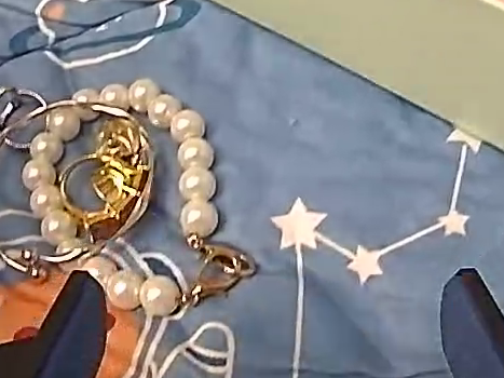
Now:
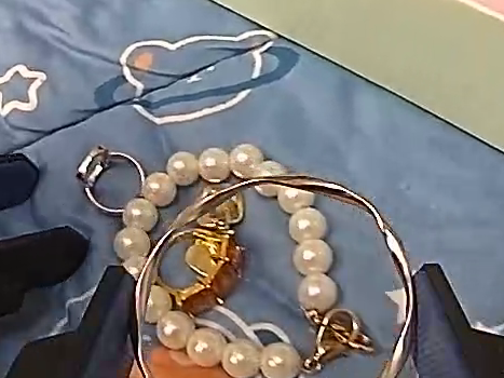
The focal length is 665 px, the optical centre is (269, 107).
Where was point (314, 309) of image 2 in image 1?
[195, 234]
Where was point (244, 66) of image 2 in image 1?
[149, 16]
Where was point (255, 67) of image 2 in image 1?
[159, 17]
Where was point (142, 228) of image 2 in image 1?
[48, 160]
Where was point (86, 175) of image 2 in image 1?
out of view
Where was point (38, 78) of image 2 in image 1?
out of view
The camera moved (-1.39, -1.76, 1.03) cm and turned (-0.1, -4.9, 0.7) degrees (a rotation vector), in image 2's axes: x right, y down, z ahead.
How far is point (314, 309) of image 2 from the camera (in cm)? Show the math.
In image 1: (195, 234)
Lens distortion: too large to triangulate
Estimated depth ≈ 15.7 cm
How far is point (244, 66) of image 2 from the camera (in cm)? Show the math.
In image 1: (149, 16)
Lens distortion: small
Corrected for the turn = (149, 16) rotated by (0.1, 4.9, -0.7) degrees = (206, 17)
Shift in y = 17 − 66 = -49 px
Pixels from centre = 17 − 107 = -90 px
Depth = (focal length × move down − pixels from centre × move ahead) / shift = (665 × (-1.76) − (-90) × 1.03) / (-49) = (-1170.4 − (-92.7)) / (-49) = -1077.7 / (-49) = 22.0 cm
